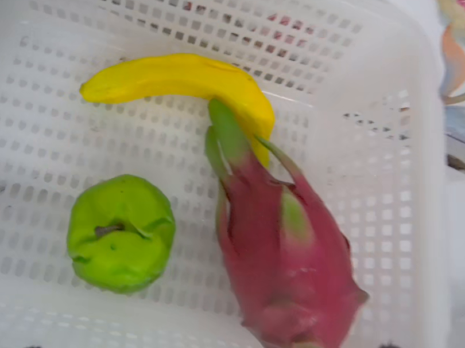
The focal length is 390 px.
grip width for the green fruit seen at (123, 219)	61 mm
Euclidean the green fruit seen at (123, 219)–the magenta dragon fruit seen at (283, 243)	94 mm
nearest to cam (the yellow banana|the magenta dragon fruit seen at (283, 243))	the magenta dragon fruit
